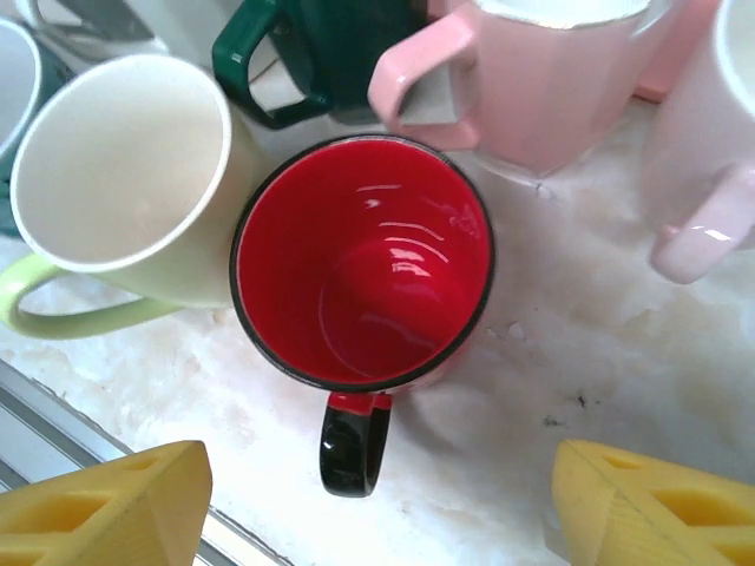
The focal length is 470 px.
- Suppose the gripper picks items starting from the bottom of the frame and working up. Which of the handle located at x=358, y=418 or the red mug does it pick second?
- The red mug
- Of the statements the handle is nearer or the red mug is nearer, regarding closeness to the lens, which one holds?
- The handle is nearer
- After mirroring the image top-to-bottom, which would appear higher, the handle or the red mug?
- The handle
